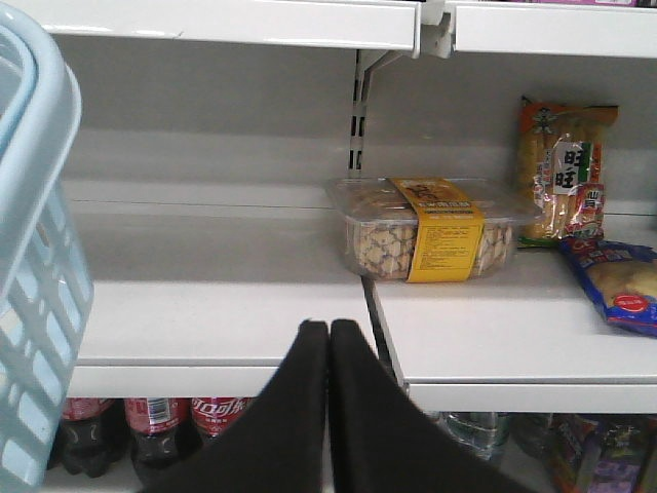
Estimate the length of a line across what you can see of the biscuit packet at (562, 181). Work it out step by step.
Physical size ~ 17.8 cm
Endpoints: (558, 239), (569, 106)
Apparent size = sqrt((569 - 558)**2 + (239 - 106)**2) = 133 px
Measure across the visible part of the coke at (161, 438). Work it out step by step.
Physical size ~ 7.6 cm
Endpoints: (132, 442), (195, 434)
Apparent size = sqrt((195 - 132)**2 + (442 - 434)**2) = 64 px
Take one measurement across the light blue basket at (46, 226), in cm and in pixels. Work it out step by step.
Physical size ~ 16.3 cm
Endpoints: (46, 32), (46, 463)
Apparent size = 463 - 32 = 431 px
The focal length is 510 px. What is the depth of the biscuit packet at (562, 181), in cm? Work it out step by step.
Depth = focal length * physical size / apparent size = 510 * 17.8 / 133 = 68.3 cm
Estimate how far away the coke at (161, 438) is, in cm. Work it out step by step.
Depth = focal length * physical size / apparent size = 510 * 7.6 / 64 = 60.6 cm
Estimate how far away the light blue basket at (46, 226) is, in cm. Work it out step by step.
Depth = focal length * physical size / apparent size = 510 * 16.3 / 431 = 19.3 cm
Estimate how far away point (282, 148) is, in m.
0.722
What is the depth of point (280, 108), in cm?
69.8
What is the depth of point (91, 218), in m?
0.719
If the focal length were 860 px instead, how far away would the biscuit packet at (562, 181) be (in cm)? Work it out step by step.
Depth = focal length * physical size / apparent size = 860 * 17.8 / 133 = 115.1 cm
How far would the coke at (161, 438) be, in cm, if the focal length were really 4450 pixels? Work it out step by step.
Depth = focal length * physical size / apparent size = 4450 * 7.6 / 64 = 528.4 cm
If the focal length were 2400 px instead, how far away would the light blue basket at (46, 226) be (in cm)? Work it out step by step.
Depth = focal length * physical size / apparent size = 2400 * 16.3 / 431 = 90.8 cm
